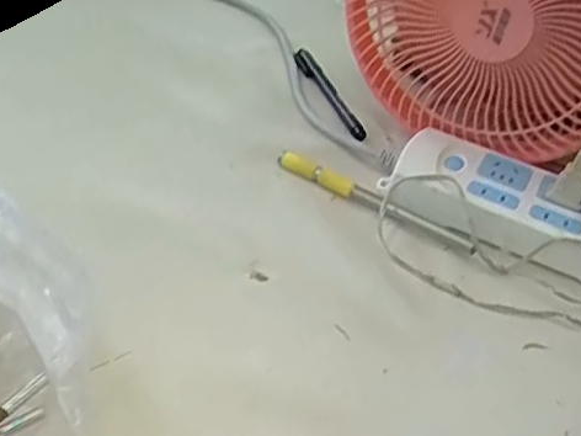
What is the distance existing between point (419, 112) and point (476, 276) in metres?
0.155

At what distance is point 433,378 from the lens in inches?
14.70

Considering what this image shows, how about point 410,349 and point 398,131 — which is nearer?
point 410,349

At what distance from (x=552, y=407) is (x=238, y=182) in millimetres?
242

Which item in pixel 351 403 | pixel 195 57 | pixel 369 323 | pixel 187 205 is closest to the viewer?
pixel 351 403

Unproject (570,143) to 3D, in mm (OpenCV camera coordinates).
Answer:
(197, -52, 497)

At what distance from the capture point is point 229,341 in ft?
1.226

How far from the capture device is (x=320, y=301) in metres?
0.412

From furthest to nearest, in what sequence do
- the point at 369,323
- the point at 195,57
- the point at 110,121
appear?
the point at 195,57
the point at 110,121
the point at 369,323

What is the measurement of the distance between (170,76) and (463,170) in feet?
0.867

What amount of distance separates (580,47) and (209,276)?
0.948 ft

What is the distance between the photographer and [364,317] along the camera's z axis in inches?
15.96

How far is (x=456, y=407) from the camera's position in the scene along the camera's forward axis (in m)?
0.363

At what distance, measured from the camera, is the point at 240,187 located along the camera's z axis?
1.588 feet

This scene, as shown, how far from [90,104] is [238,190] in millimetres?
158

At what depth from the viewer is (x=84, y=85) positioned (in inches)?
22.59

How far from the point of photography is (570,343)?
1.344 feet

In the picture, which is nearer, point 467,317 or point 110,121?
point 467,317

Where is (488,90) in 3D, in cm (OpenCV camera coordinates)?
(14.4, -9.3, 51.5)

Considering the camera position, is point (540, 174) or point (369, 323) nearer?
point (369, 323)

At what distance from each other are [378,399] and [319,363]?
0.036 meters

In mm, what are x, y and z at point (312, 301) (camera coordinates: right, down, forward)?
(12, 48, 411)

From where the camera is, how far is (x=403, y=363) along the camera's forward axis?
37.8cm
